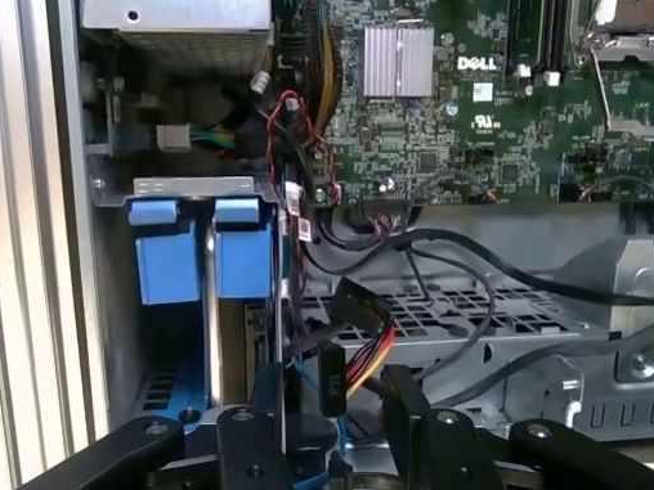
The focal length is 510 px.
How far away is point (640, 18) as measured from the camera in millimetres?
339

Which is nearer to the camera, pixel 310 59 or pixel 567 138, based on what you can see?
pixel 310 59

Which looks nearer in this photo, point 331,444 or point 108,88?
point 108,88

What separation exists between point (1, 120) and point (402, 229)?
269 millimetres

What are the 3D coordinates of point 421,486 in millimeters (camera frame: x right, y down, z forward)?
(19, 49, 104)

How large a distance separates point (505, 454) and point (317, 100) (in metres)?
0.195

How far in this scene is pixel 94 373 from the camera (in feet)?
0.609

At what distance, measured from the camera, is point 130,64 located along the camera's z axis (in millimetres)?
198

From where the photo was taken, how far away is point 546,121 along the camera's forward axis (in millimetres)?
346

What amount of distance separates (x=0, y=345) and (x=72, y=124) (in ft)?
0.839

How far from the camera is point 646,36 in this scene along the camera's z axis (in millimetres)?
341

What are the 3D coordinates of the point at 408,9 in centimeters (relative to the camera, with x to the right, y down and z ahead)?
(5.1, -14.6, 31.3)

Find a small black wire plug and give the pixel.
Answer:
[331,396]

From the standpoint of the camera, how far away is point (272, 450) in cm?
9.7

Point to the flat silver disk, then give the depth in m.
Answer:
(214,335), 0.207 m

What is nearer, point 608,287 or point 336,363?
point 336,363

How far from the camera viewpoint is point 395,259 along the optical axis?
360 millimetres

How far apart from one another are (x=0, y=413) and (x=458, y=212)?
358 mm

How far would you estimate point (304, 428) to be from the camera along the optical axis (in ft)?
0.806
